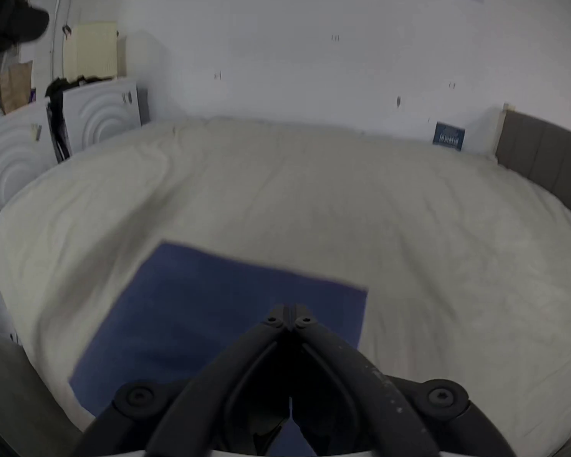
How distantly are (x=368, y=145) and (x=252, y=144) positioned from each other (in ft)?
1.246

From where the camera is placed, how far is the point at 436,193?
15.29 inches

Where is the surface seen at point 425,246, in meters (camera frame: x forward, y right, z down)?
(0.265, 0.196, 0.028)

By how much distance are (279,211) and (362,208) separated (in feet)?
0.446

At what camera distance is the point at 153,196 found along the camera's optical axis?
35.4cm

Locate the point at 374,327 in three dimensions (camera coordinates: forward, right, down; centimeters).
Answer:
(18.2, 8.3, 9.5)

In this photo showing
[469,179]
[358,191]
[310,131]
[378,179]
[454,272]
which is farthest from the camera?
[310,131]

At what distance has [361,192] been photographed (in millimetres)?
382

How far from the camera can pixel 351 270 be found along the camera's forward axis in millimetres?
239

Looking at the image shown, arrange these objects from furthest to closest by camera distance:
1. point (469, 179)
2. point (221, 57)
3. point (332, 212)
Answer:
point (221, 57)
point (469, 179)
point (332, 212)

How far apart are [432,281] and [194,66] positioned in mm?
1453

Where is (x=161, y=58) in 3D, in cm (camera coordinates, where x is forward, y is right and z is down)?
(97.6, -83.2, -107.9)

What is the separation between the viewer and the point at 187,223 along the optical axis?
0.299 meters

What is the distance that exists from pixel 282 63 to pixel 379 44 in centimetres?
49.0

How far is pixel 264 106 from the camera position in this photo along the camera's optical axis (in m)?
1.033

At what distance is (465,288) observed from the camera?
0.660 ft

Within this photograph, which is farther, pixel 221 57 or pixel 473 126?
pixel 221 57

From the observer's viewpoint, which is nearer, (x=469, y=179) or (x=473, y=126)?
(x=469, y=179)

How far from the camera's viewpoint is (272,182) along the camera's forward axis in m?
0.406

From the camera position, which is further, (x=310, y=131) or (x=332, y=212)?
(x=310, y=131)

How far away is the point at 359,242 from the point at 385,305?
0.097 metres

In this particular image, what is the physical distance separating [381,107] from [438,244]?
2.931ft

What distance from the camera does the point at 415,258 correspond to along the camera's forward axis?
0.249m
